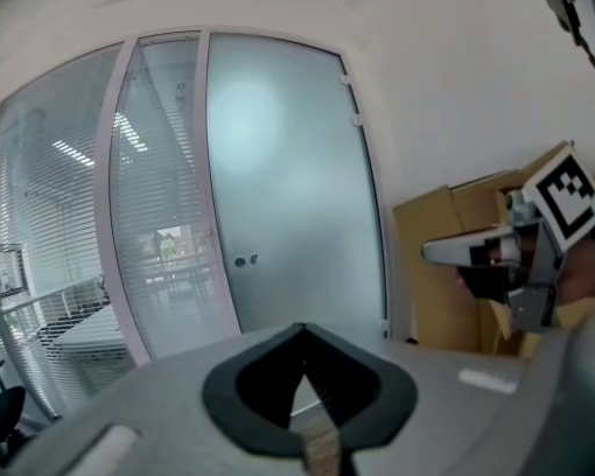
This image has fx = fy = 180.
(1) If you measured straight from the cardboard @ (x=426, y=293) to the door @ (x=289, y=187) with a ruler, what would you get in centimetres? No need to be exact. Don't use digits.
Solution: eighty centimetres
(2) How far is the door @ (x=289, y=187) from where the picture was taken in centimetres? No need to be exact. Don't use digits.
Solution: seventy-six centimetres
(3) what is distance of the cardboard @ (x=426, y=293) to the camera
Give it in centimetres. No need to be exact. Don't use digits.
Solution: sixty-nine centimetres
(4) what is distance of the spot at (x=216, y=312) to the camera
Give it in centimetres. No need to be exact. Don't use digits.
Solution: sixty-three centimetres
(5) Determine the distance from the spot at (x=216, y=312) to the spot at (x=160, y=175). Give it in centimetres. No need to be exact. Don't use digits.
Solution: fifty-eight centimetres
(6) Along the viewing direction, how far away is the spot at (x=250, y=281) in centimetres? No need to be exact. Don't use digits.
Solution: seventy centimetres
